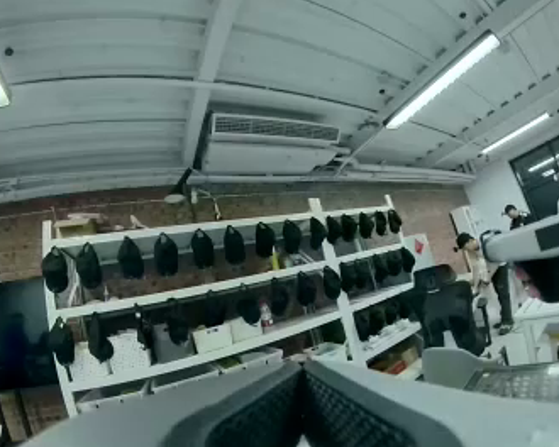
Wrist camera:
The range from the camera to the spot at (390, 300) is 2.16 meters.
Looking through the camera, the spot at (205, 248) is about 1.61 meters away.
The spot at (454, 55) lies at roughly 1.66 meters from the camera.
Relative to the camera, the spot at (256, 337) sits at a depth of 1.63 meters.
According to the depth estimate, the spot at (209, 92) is 1.63 meters from the camera.
